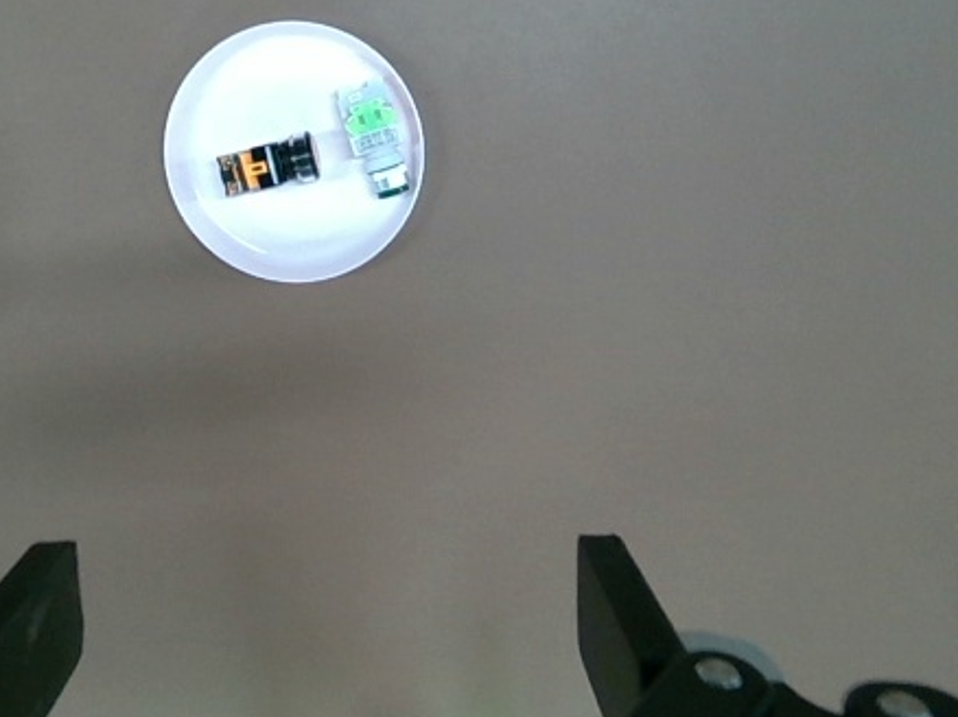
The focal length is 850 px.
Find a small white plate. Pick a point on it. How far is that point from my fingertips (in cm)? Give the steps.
Where the fingertips would meet: at (327, 554), depth ≈ 16.4 cm
Small white plate: at (263, 88), depth ≈ 60.4 cm
Ahead = object depth − fingertip depth = 60.4 − 16.4 = 44.0 cm
Right of the fingertips ≈ -7.4 cm
Down from the fingertips ≈ -17.2 cm
Straight-line distance = √(ahead² + right² + down²) = √(44.0² + (-7.4)² + (-17.2)²) = 47.8 cm
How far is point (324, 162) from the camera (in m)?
0.612
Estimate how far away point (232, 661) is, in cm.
68.1
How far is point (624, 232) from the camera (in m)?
0.620
